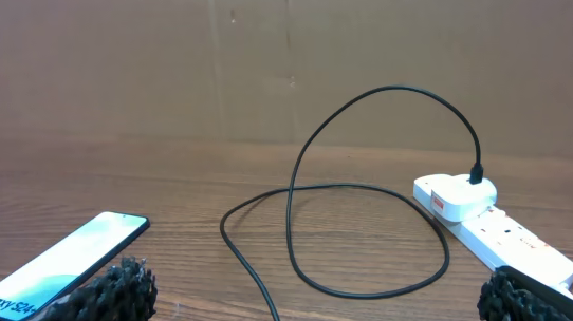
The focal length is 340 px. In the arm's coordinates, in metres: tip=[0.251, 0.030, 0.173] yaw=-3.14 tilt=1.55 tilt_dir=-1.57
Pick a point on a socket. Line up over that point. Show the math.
Socket: pixel (498, 231)
Going straight down, the gripper lands: below the picture
Offset right in the picture: about 0.179 m
Offset up in the picture: about 0.223 m
Picture right, in the arm's axes = (cos(yaw), sin(yaw)) = (cos(-3.14), sin(-3.14)) = (-1.000, -0.002)
Picture up, in the arm's axes = (-sin(yaw), cos(yaw)) = (0.002, -1.000)
Move = offset right * picture right + offset up * picture up = 0.179 * (-1.000, -0.002) + 0.223 * (0.002, -1.000) = (-0.179, -0.223) m
New position = tip + move = (0.251, 0.030) + (-0.179, -0.223) = (0.072, -0.193) m
Distance to move = sqrt((-0.179)^2 + (-0.223)^2) = 0.286 m
Lined up to begin with (within 0.02 m)? 0.286 >= 0.02, so no
